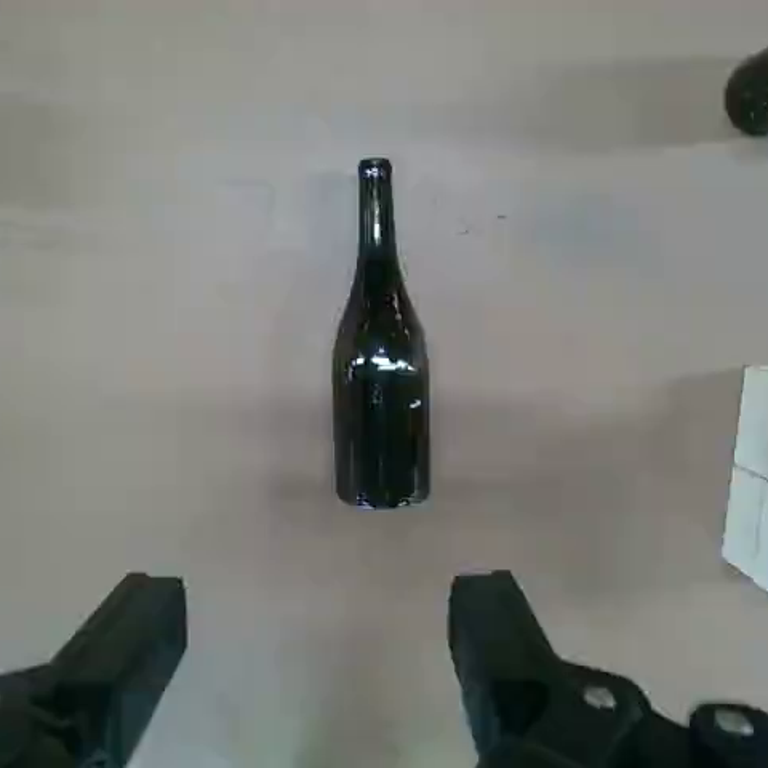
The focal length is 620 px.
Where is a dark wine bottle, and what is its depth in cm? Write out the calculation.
Position in the image: (381, 402)
Endpoints: (380, 157), (380, 508)
Apparent size = 508 - 157 = 351 px
True size ~ 29.4 cm
Distance = focal length * true size / apparent size = 620 * 29.4 / 351 = 51.9 cm
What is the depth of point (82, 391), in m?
0.587
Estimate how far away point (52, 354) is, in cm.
58.0
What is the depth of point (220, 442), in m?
0.598
